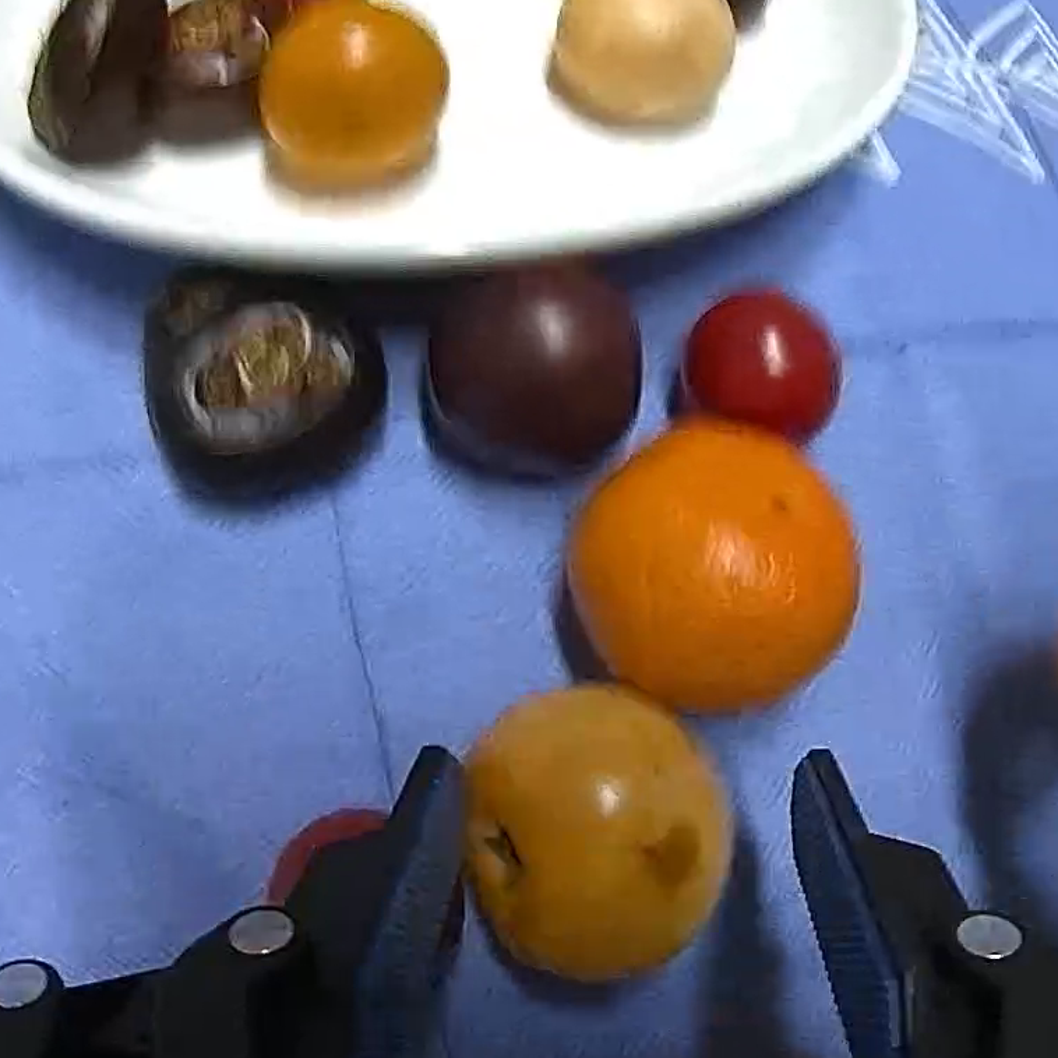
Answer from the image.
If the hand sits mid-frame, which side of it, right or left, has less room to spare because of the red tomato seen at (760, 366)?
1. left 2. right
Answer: 2
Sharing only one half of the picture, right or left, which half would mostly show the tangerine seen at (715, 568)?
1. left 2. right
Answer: 2
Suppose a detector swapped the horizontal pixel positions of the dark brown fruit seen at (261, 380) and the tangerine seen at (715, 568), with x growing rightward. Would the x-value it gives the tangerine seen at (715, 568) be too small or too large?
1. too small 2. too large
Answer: 1
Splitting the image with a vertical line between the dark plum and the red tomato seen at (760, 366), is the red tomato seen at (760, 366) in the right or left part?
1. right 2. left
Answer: 1
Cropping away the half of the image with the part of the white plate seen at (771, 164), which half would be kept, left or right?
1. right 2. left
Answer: 2
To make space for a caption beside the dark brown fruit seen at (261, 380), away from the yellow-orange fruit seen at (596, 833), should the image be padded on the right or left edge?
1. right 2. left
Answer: 2
